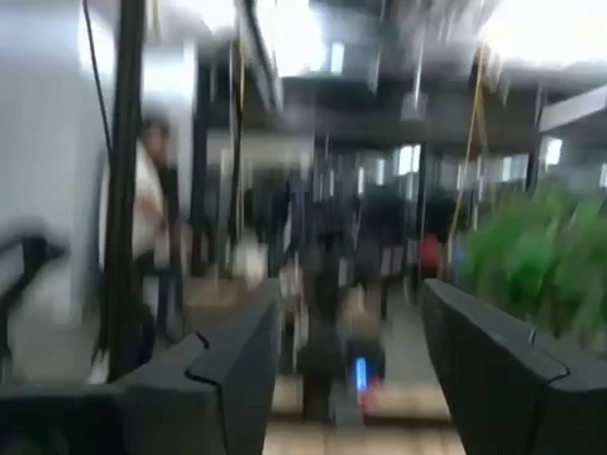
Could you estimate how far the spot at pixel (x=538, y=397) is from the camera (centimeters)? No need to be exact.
Its depth is about 6 cm.
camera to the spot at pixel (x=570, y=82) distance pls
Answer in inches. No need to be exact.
Close to 121 in.
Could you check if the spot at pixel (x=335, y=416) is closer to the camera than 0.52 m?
No
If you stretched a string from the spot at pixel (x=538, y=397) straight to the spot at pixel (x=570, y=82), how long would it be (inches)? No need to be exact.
I'd say 151 in.
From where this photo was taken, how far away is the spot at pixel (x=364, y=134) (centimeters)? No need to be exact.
It's 336 cm away.
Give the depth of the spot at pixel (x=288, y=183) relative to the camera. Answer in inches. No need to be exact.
Roughly 134 in.
